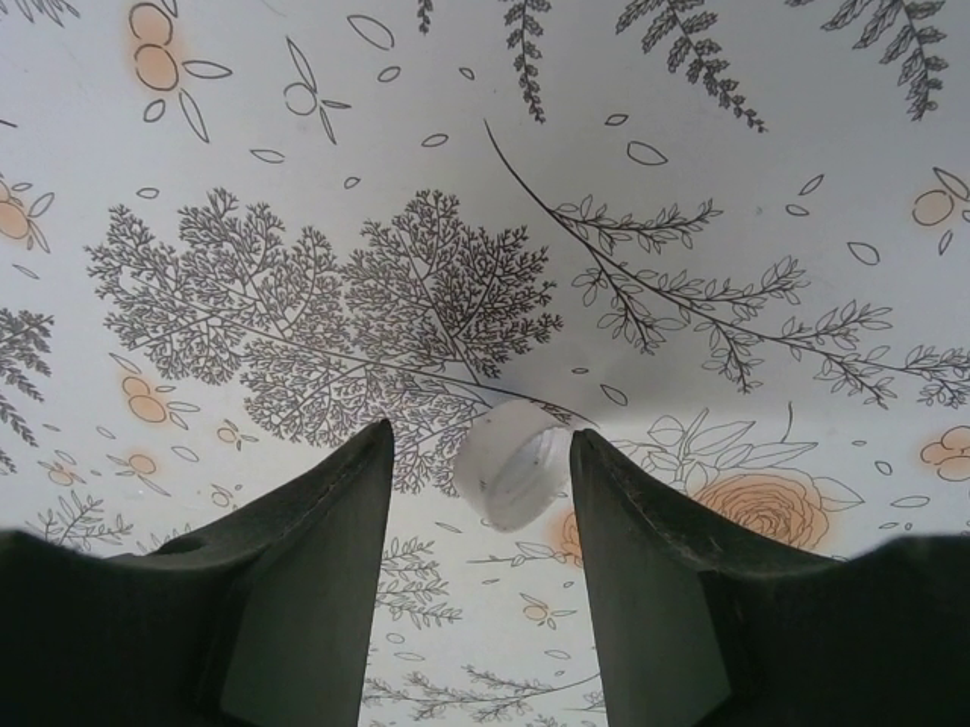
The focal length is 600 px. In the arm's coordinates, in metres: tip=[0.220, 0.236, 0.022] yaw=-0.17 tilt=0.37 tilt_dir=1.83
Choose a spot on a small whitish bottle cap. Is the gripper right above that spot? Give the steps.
Small whitish bottle cap: at (513, 453)
Spot straight below the gripper: (486, 419)
Offset right in the image ~ 0.008 m
Offset up in the image ~ -0.006 m
Image right, in the arm's axes = (cos(yaw), sin(yaw)) = (cos(-0.17), sin(-0.17)) = (0.986, -0.169)
Image up, in the arm's axes = (-sin(yaw), cos(yaw)) = (0.169, 0.986)
Move = offset right * image right + offset up * image up = 0.008 * (0.986, -0.169) + (-0.006) * (0.169, 0.986) = (0.007, -0.007) m
Goal = tip + move = (0.220, 0.236) + (0.007, -0.007) = (0.227, 0.229) m
Distance to move = sqrt(0.007**2 + (-0.007)**2) = 0.010 m
Lined up (within 0.02 m)? 0.010 < 0.02, so yes
